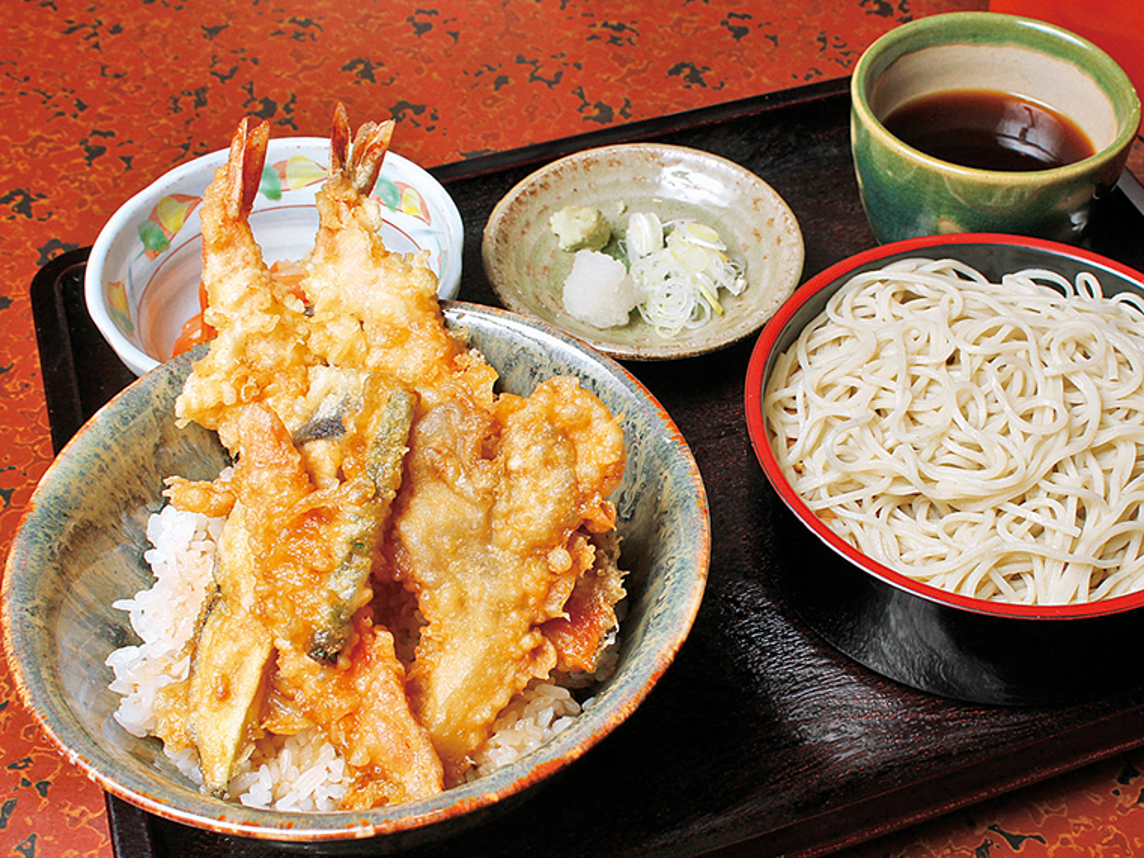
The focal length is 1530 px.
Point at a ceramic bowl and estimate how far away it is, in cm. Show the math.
Position in the image: (280, 225)
Endpoints: (85, 282), (443, 188)
Size in pixels = √((443 − 85)² + (282 − 188)²) = 370 px
Physical size ≈ 11.2 cm
Distance = focal length × physical size / size in pixels = 1530 × 11.2 / 370 = 46.3 cm
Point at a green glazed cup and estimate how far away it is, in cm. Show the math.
Position in the image: (1004, 69)
Endpoints: (851, 139), (1140, 115)
Size in pixels = √((1140 − 851)² + (139 − 115)²) = 290 px
Physical size ≈ 8.9 cm
Distance = focal length × physical size / size in pixels = 1530 × 8.9 / 290 = 47.0 cm
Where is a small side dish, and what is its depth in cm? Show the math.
Position in the image: (645, 249)
Endpoints: (485, 240), (801, 258)
Size in pixels = √((801 − 485)² + (258 − 240)²) = 317 px
Physical size ≈ 10.2 cm
Distance = focal length × physical size / size in pixels = 1530 × 10.2 / 317 = 49.2 cm
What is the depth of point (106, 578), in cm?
36.9
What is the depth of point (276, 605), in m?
0.334
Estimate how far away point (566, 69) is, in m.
0.624
